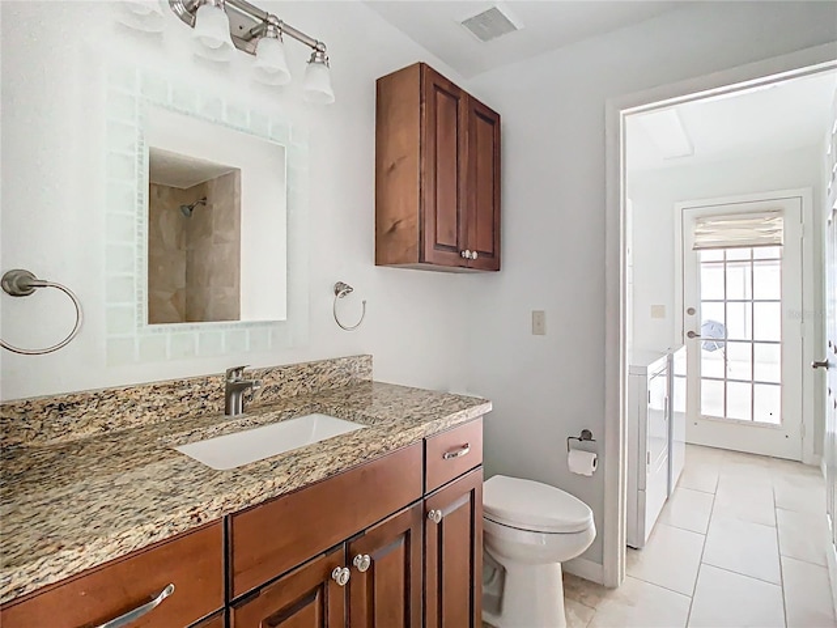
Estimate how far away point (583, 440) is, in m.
2.08
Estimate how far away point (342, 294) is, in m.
1.76
